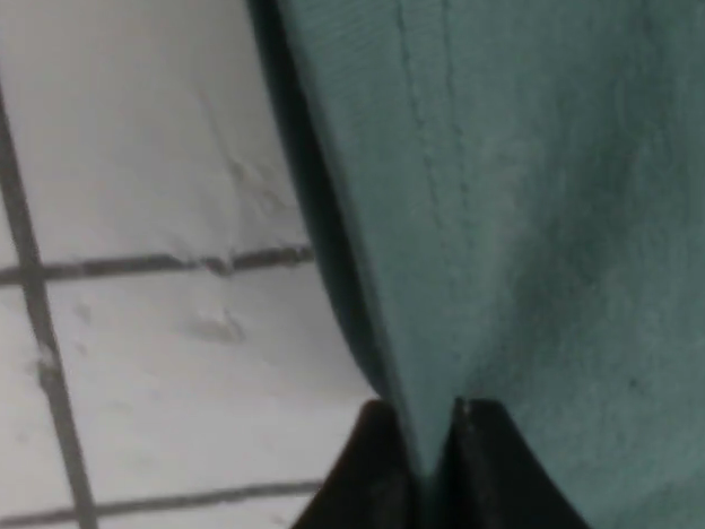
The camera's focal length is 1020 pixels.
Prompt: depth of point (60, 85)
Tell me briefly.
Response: Somewhere near 11.6 cm.

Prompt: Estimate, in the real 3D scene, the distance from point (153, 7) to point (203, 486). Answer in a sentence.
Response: I'd say 6.9 cm.

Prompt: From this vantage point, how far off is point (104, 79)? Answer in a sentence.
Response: The depth is 11.6 cm.

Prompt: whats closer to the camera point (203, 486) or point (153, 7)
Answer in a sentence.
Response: Point (153, 7) is in front.

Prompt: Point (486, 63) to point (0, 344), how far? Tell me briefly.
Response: approx 7.0 cm

